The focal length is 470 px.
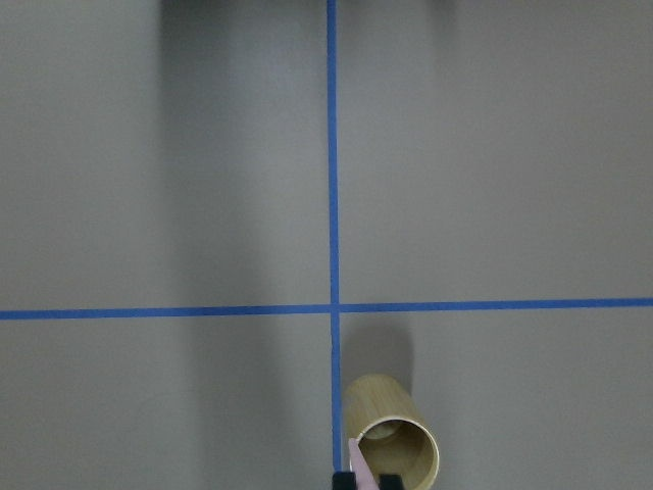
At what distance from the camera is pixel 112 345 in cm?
53.1

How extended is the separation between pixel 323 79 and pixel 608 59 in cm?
32.6

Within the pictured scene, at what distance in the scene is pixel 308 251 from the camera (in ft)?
1.754

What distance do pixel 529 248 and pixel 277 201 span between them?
0.963ft

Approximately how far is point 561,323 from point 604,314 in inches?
2.03

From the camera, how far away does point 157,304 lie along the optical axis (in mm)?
531

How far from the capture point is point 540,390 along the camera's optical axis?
54.8cm

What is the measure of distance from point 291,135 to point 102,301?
28.2 cm

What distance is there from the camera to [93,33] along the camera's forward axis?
1.705 feet

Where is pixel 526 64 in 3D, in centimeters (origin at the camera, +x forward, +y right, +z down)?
(53.4, 22.6, -20.3)

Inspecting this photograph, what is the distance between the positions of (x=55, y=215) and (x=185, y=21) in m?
0.259

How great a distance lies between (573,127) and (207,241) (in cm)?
43.6

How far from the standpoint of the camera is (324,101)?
529 mm

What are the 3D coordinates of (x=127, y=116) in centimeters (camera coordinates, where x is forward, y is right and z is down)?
(52.3, -22.3, -14.1)

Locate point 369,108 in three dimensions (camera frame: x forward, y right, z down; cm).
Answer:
(53.1, 4.7, -15.2)

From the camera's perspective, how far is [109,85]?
522 millimetres

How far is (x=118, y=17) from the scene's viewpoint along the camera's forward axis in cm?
52.0

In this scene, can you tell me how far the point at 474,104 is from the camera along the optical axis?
53.4 cm
